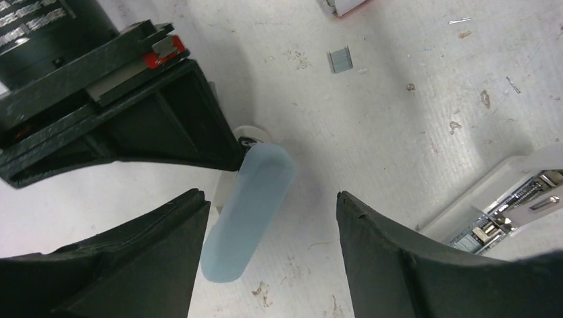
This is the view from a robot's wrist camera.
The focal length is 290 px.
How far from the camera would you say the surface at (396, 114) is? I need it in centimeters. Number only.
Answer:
19.5
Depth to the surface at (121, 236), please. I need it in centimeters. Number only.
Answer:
8.3
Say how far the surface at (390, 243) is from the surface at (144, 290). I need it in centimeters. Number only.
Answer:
7.0
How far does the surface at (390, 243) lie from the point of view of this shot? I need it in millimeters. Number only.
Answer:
80
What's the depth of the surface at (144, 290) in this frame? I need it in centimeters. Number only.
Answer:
8.1
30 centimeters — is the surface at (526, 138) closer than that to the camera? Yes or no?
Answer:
yes
